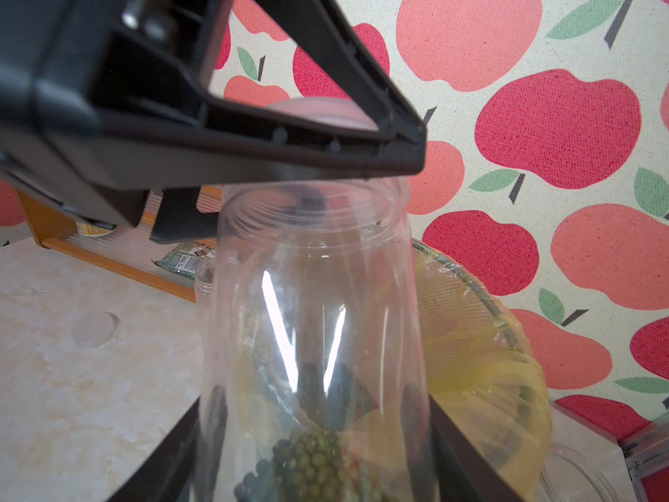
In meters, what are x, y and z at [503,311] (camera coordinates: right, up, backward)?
(0.165, -0.054, -0.294)

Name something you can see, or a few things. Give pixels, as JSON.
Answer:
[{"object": "clear jar", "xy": [315, 326]}]

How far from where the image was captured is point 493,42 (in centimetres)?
42.0

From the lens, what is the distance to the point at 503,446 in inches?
7.15

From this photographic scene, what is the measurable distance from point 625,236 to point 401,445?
57.5cm

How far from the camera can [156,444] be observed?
35.0 centimetres

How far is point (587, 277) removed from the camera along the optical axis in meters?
0.499

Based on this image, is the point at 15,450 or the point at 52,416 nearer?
the point at 15,450

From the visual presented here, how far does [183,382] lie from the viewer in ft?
1.355

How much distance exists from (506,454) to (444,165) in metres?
0.425

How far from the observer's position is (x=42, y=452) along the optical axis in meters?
0.311

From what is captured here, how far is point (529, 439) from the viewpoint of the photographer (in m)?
0.188

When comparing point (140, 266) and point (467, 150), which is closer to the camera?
point (467, 150)

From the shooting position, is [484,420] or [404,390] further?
[484,420]

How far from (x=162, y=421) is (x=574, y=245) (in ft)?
2.190

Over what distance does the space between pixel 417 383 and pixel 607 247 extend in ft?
1.824

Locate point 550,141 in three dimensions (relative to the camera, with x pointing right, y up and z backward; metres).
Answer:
(0.318, 0.152, -0.443)

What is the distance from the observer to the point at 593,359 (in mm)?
546
